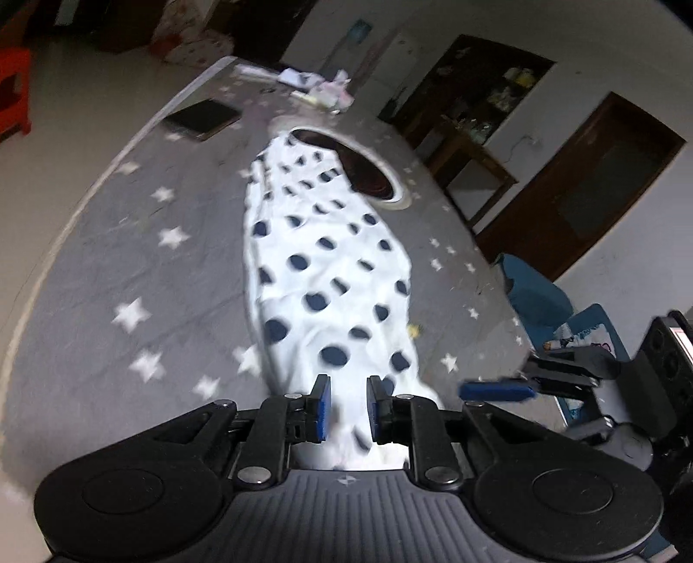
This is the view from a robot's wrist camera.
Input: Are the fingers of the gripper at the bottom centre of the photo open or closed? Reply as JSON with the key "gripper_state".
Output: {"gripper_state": "open"}
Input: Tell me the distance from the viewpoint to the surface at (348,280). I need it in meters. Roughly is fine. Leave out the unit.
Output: 0.33
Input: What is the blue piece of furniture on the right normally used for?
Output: Sitting on
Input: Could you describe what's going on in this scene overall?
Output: A black two-fingered gripper is reaching over a surface with a grey, star-patterned cover, where a white cloth with dark spots is spread out. A dark flat device and a round dark object with a pale rim are also on the surface. Behind it is a room with white walls, brown wooden doors or furniture and some seats, and another gripper is visible at the right.
